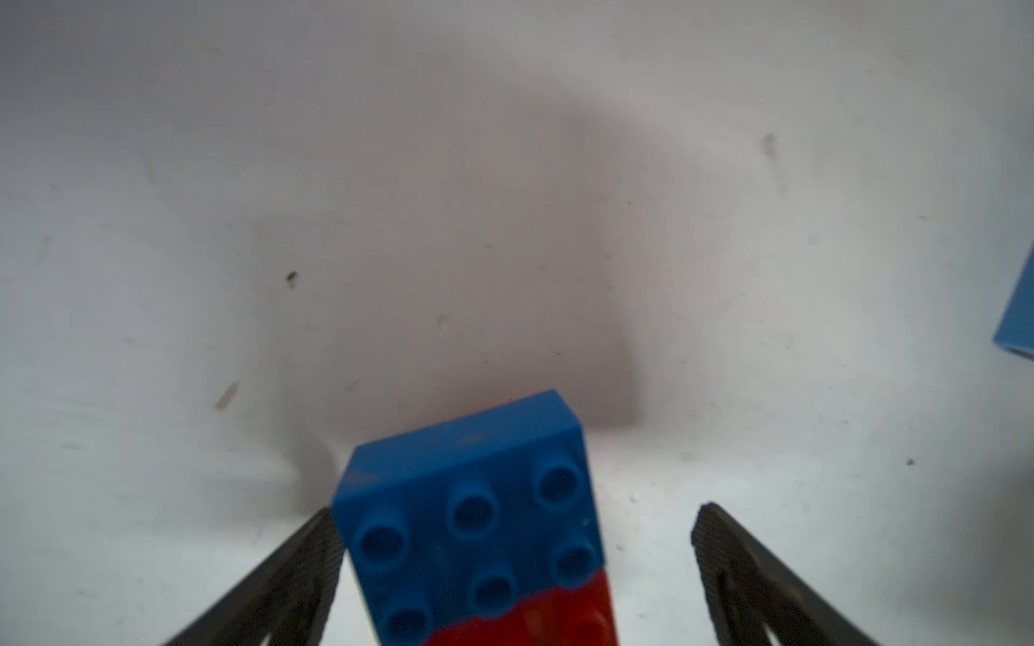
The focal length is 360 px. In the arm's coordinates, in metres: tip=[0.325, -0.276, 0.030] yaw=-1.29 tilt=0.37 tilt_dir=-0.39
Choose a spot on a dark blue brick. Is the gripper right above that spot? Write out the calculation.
Dark blue brick: pixel (476, 536)
Going straight down, the gripper lands at: (515, 520)
Gap right in the image ≈ -0.013 m
Gap up in the image ≈ 0.015 m, after correcting for the viewing angle (in raw pixels, the point is below the landing spot)
Image right, in the arm's axes = (cos(yaw), sin(yaw)) = (cos(-1.29), sin(-1.29)) = (0.277, -0.961)
Image up, in the arm's axes = (-sin(yaw), cos(yaw)) = (0.961, 0.277)
Move = gap right × image right + gap up × image up = -0.013 × (0.277, -0.961) + 0.015 × (0.961, 0.277) = (0.011, 0.017) m
New position = tip + move = (0.325, -0.276) + (0.011, 0.017) = (0.336, -0.259) m
Length of the move = √(0.011² + 0.017²) = 0.02025 m
Lined up (within 0.02 m)? 0.02025 ≥ 0.02, so no
